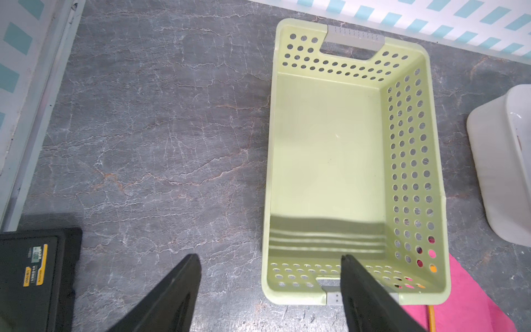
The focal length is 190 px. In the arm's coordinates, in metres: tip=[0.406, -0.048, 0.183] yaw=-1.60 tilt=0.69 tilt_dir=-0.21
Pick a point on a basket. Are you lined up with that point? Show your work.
Basket: pixel (354, 189)
Where the gripper would land if lowered vertically: (248, 226)
Gap right in the picture: about 0.163 m
Gap up in the picture: about 0.049 m
Picture right, in the arm's axes = (cos(yaw), sin(yaw)) = (cos(-1.60), sin(-1.60)) = (-0.029, -1.000)
Picture up, in the arm's axes = (-sin(yaw), cos(yaw)) = (1.000, -0.029)
Move = gap right * picture right + gap up * picture up = 0.163 * (-0.029, -1.000) + 0.049 * (1.000, -0.029) = (0.044, -0.164) m
Goal = tip + move = (0.406, -0.048) + (0.044, -0.164) = (0.450, -0.212) m
Distance to move = sqrt(0.044^2 + (-0.164)^2) = 0.170 m
Lined up (within 0.02 m)? 0.170 >= 0.02, so no
